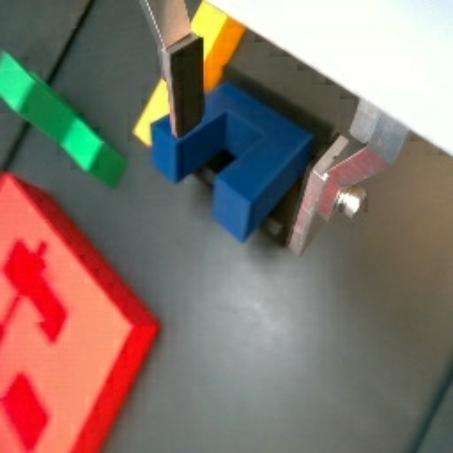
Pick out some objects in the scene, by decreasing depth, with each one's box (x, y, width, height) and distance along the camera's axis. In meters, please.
1. green block: [62, 119, 64, 67]; 0.308 m
2. yellow block: [134, 2, 112, 143]; 0.294 m
3. red puzzle board: [0, 173, 157, 280]; 0.258 m

